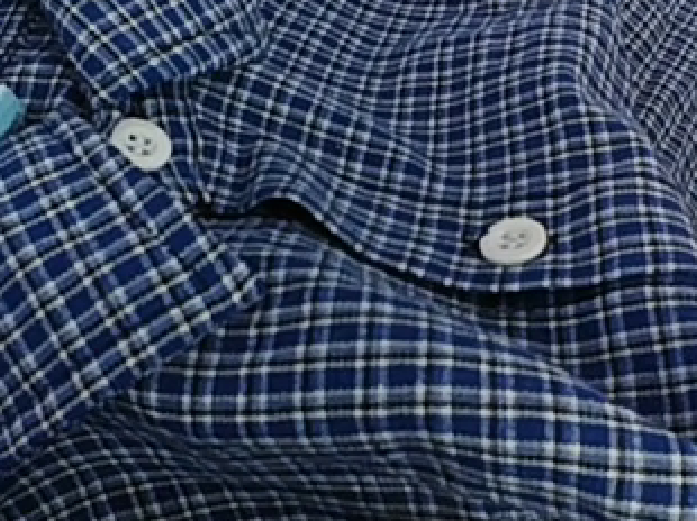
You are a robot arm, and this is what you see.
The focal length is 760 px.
is the spot at pixel x=612, y=245 behind the spot at pixel x=435, y=120 depth-wise
Return a boolean. false
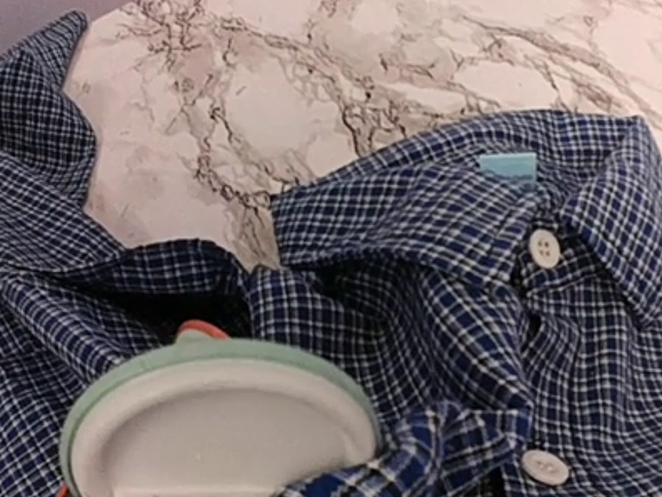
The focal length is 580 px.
is the spot at pixel x=279, y=175 behind the spot at pixel x=289, y=279 depth-wise
Return a boolean. true
